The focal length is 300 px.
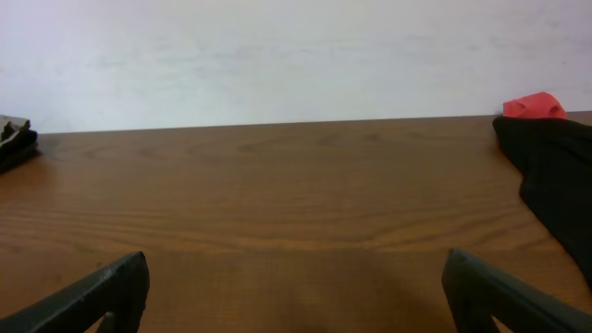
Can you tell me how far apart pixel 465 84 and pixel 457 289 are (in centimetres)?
57.1

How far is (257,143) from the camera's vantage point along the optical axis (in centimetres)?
54.7

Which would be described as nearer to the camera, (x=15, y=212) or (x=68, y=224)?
(x=68, y=224)

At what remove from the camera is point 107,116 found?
638 mm

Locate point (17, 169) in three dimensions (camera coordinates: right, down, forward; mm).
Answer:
(-490, 8, 528)

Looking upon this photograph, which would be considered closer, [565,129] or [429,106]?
[565,129]

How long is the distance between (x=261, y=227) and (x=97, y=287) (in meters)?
0.289

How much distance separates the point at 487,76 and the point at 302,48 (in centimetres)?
34.3

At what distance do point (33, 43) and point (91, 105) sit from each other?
143 millimetres

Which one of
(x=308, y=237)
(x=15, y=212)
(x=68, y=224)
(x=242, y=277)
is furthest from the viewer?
(x=15, y=212)

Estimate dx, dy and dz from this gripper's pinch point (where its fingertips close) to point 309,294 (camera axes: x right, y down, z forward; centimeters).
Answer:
(1.5, 8.5, 18.3)

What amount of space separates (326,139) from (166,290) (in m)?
0.356

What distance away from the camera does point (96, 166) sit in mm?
517

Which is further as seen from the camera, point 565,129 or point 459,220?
point 565,129

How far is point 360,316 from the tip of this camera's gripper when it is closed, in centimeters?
19.5

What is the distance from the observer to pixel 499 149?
1.546 ft

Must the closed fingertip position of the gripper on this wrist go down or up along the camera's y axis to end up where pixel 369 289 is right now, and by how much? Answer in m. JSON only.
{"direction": "down", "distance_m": 0.081}

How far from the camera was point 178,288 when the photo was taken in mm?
293

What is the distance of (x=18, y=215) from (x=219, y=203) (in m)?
0.283

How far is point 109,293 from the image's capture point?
0.256 ft

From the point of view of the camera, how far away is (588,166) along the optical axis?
39.0 centimetres

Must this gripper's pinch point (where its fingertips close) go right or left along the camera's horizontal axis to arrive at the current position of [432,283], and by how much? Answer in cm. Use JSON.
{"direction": "right", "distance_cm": 13.0}

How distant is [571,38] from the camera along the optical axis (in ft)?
1.654

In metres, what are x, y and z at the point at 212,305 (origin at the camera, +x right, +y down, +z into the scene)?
(-0.074, 0.129, 0.275)

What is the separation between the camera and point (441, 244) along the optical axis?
0.316 m

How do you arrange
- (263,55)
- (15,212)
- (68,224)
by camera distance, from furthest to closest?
1. (263,55)
2. (15,212)
3. (68,224)

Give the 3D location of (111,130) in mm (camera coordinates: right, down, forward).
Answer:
(-399, -75, 655)
